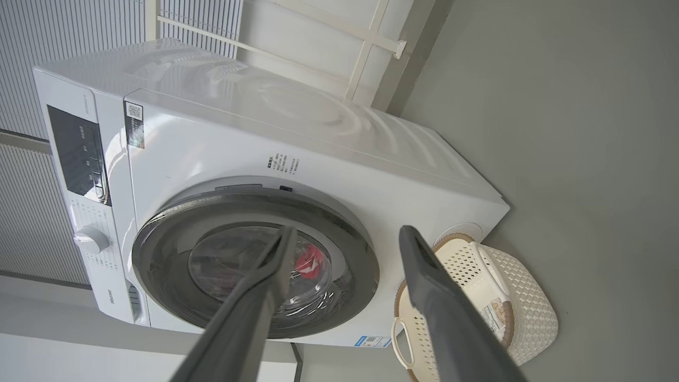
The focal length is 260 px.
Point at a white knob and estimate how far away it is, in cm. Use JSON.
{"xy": [91, 239], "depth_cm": 47.2}
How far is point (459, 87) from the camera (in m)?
0.812
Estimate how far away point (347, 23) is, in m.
1.016
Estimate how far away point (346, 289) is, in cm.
57.8
